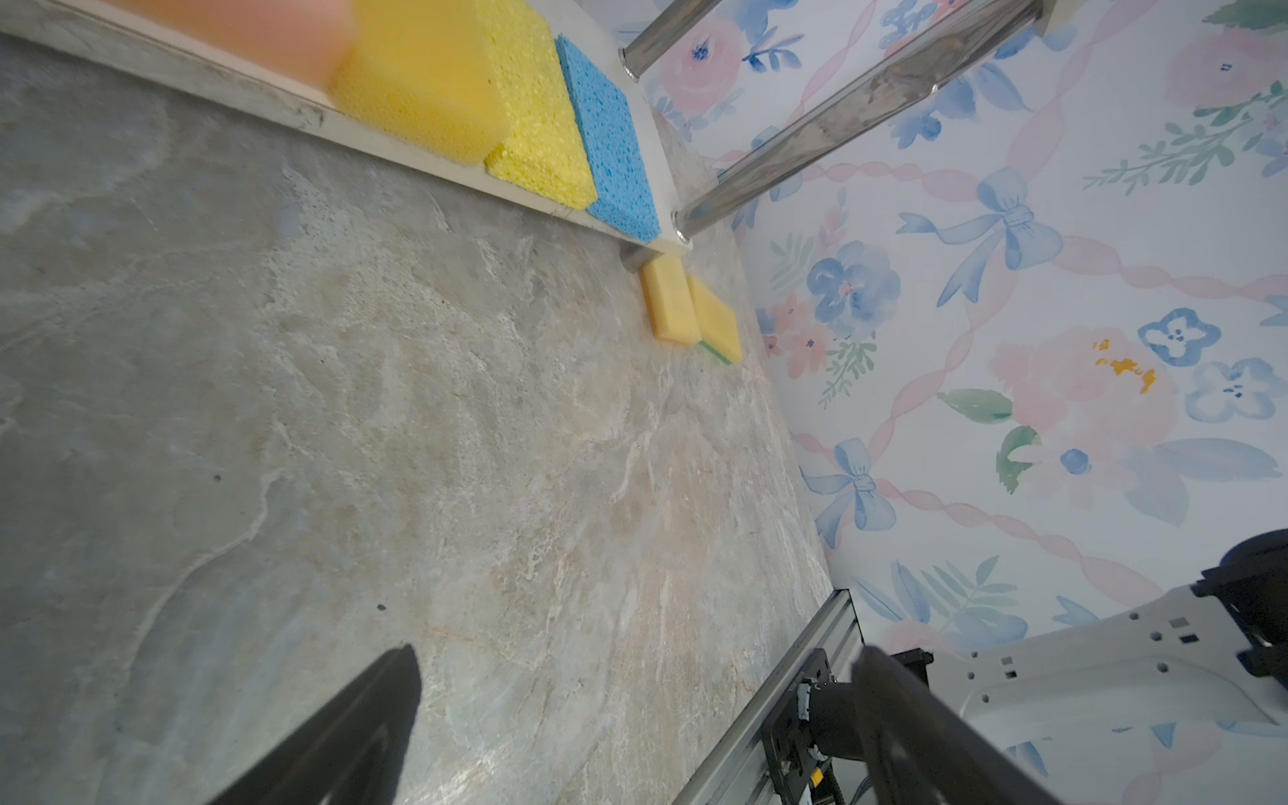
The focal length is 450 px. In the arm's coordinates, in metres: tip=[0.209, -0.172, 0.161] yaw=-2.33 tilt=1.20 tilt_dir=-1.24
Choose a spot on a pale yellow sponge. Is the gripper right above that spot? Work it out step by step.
Pale yellow sponge: at (413, 82)
Going straight down, the gripper lands at: (331, 683)
Error right in the image ≈ -0.062 m, after correcting for the viewing angle (in raw pixels, the point is right of the landing spot)
Error up in the image ≈ 0.193 m
Image right, in the arm's axes = (cos(yaw), sin(yaw)) = (cos(-2.33), sin(-2.33)) = (-0.688, -0.725)
Image up, in the arm's axes = (-sin(yaw), cos(yaw)) = (0.725, -0.688)
Move = error right × image right + error up × image up = -0.062 × (-0.688, -0.725) + 0.193 × (0.725, -0.688) = (0.183, -0.088) m
Goal = tip + move = (0.209, -0.172) + (0.183, -0.088) = (0.392, -0.260) m
Distance to move = √(0.183² + (-0.088)²) = 0.203 m
Lined up (within 0.02 m)? 0.203 ≥ 0.02, so no
